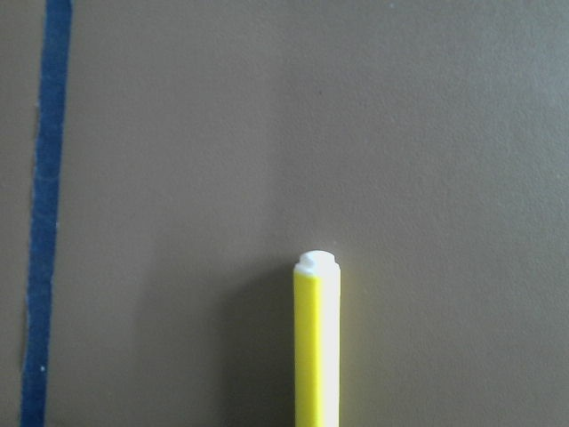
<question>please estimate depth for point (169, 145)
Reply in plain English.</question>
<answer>In camera coordinates, point (169, 145) has a depth of 15.0 cm.</answer>
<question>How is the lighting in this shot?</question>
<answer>It is rather dim and uneven, with a soft shadow to the left of the main object and a brighter patch at the upper right.</answer>
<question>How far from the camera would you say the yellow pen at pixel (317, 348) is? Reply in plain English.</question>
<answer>Along the camera's viewing axis, the yellow pen at pixel (317, 348) is 14.4 cm out.</answer>
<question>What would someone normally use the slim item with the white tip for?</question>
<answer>It looks like a pen or marker, which is normally used for writing or colouring.</answer>
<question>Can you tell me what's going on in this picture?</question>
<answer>A slim yellow object with a white tip, which looks like a pen or marker, comes into view from the bottom edge against a plain brownish-grey surface. A narrow dark blue strip runs down the left side. Nothing else stands out in the scene.</answer>
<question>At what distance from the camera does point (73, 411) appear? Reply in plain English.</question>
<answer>Measured from the camera, point (73, 411) is 15.9 cm away.</answer>
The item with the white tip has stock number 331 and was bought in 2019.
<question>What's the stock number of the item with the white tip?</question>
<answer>Stock number 331</answer>
